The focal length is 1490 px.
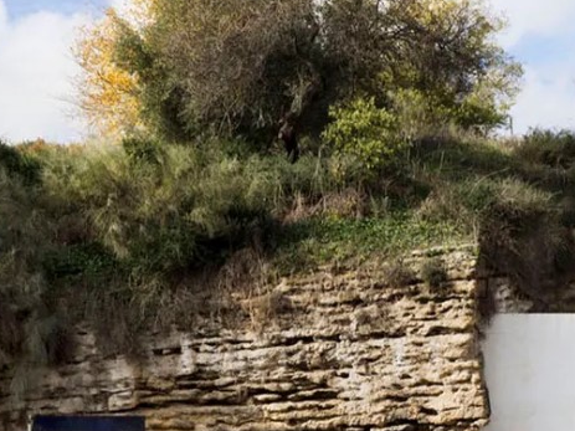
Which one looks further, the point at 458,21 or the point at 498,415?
the point at 458,21

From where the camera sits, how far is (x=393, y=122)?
26386 millimetres

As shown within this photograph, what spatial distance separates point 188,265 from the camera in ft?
83.4

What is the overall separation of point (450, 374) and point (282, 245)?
3687 mm

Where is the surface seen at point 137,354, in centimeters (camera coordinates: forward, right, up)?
(2497, -240, -227)

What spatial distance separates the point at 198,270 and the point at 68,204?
3061 millimetres

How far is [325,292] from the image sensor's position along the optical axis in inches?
967

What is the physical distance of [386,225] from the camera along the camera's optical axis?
25251mm

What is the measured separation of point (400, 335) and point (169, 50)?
23.5 ft

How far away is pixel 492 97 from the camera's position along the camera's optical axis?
39.3m

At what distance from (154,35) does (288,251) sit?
5787 mm

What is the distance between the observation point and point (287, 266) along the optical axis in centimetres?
2490

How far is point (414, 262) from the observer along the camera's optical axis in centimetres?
2433

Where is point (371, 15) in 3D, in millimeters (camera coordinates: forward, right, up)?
(28089, 1582, 3713)

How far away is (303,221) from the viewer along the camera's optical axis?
25558mm

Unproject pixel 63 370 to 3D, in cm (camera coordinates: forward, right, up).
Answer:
(2534, -360, -256)

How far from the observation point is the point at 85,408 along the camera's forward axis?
82.8ft

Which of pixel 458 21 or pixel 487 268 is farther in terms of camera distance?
pixel 458 21

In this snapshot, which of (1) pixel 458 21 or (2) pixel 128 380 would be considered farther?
(1) pixel 458 21

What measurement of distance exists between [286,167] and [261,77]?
6.19ft

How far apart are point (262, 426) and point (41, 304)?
4139 millimetres
